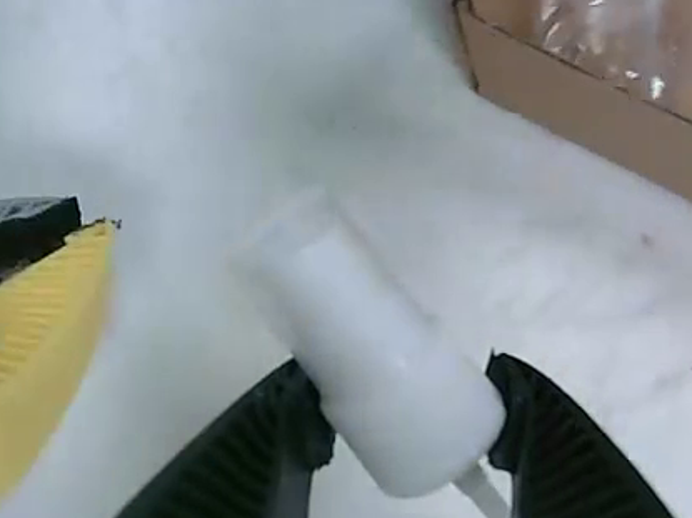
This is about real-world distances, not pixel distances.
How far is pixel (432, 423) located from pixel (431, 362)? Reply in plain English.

roughly 0.010 m

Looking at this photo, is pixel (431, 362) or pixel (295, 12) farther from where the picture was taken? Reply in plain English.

Farther: pixel (295, 12)

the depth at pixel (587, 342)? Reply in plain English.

The depth is 0.193 m.

